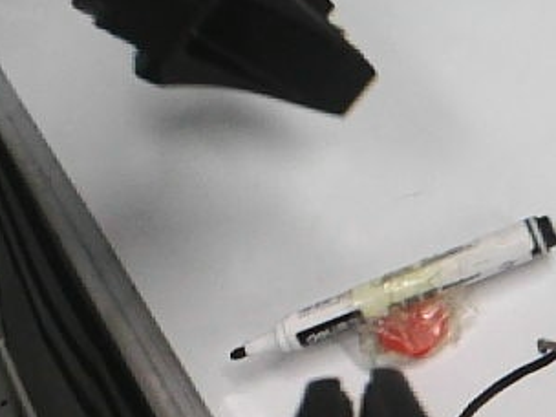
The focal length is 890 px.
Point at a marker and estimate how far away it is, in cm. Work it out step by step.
Location: (494, 253)
Opposite edges: (231, 356), (552, 230)
Size in the image = √((552 - 231)² + (356 - 230)²) = 345 px
Real size ≈ 13.7 cm
Depth = focal length × real size / size in the image = 890 × 13.7 / 345 = 35.3 cm
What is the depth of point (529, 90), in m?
0.395
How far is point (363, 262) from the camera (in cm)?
38.3
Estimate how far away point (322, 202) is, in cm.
40.6
